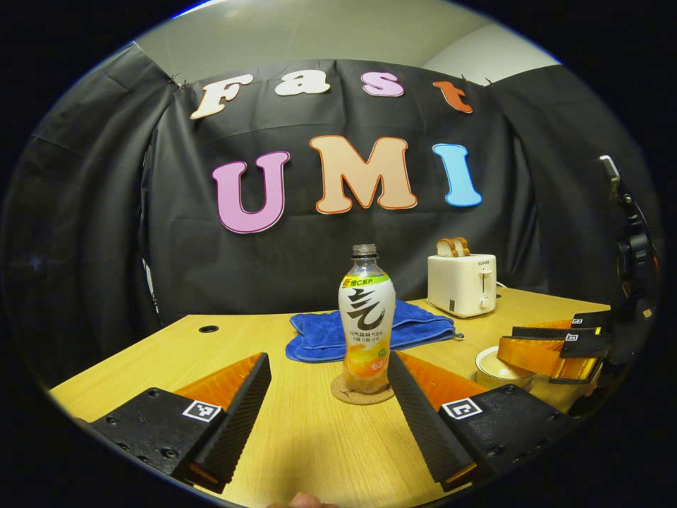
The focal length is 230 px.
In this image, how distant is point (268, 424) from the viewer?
7.28 inches

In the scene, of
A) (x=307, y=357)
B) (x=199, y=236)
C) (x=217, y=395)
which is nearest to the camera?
(x=217, y=395)

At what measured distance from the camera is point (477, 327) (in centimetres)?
43.5

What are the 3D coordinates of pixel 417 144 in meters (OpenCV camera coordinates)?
(0.355, -0.549, 0.848)

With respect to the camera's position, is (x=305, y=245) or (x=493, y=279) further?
(x=305, y=245)

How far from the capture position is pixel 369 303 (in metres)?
0.238

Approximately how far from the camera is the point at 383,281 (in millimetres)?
249

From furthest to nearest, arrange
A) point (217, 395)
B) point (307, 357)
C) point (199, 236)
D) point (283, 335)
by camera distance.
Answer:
point (199, 236) → point (283, 335) → point (307, 357) → point (217, 395)

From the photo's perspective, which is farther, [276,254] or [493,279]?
[276,254]

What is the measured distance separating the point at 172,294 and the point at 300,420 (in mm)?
883

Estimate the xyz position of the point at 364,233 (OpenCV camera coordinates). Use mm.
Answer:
(98, -88, 830)

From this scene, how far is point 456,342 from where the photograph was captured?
383 millimetres

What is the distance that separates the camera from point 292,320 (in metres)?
0.512

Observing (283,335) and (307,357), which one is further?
(283,335)

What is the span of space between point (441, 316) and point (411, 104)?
1.083 m

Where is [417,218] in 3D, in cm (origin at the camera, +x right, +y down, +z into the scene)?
(31.1, -16.0, 84.6)

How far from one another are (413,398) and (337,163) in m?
0.850

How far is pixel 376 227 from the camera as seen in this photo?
835mm

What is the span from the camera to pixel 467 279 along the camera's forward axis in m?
0.506

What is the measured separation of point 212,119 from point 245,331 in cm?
111.5

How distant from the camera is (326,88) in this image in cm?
80.7

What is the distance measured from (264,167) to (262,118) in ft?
1.003

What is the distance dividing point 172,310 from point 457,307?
1.075 meters
